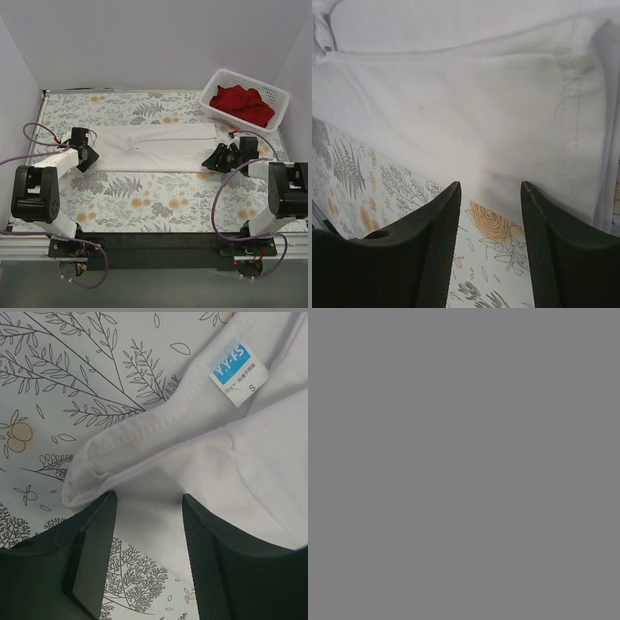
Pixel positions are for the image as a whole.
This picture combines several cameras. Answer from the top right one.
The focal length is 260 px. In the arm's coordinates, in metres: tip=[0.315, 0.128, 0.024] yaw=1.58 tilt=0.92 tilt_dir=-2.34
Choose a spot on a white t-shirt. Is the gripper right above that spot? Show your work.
White t-shirt: at (467, 112)
Where the gripper would land: (508, 179)
Gap right in the picture ≈ -0.037 m
Gap up in the picture ≈ 0.039 m
Picture right, in the arm's axes = (cos(yaw), sin(yaw)) = (cos(1.58), sin(1.58)) = (-0.009, 1.000)
Picture up, in the arm's axes = (-sin(yaw), cos(yaw)) = (-1.000, -0.009)
Move = gap right × picture right + gap up × picture up = -0.037 × (-0.009, 1.000) + 0.039 × (-1.000, -0.009) = (-0.039, -0.037) m
Target = tip + move = (0.315, 0.128) + (-0.039, -0.037) = (0.276, 0.091) m
Length of the move = √((-0.039)² + (-0.037)²) = 0.054 m
Lined up (within 0.02 m)? 0.054 ≥ 0.02, so no
